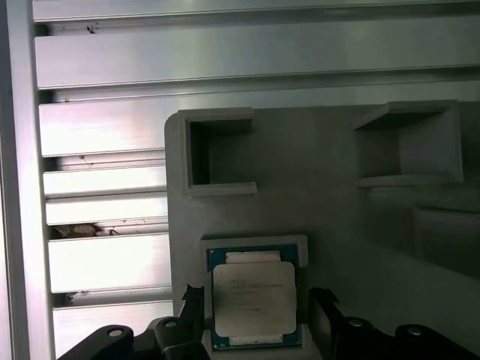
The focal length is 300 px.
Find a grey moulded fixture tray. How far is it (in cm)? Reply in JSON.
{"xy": [409, 145], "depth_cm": 16.2}
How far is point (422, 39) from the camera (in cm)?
17.8
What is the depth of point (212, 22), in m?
0.176
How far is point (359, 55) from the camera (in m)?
0.177
